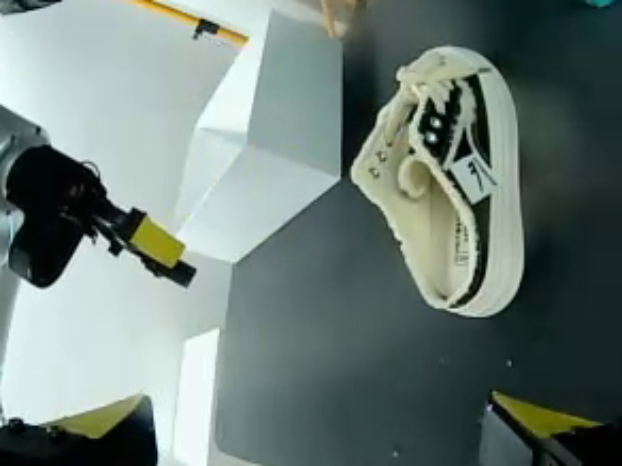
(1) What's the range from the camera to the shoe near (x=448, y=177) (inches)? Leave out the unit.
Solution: 11.8
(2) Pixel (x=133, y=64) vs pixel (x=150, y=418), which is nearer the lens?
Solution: pixel (x=150, y=418)
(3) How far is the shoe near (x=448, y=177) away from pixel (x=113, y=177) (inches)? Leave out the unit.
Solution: 64.0
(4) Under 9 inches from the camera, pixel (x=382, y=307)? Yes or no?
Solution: No
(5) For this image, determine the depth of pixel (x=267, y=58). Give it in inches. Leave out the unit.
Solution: 24.1
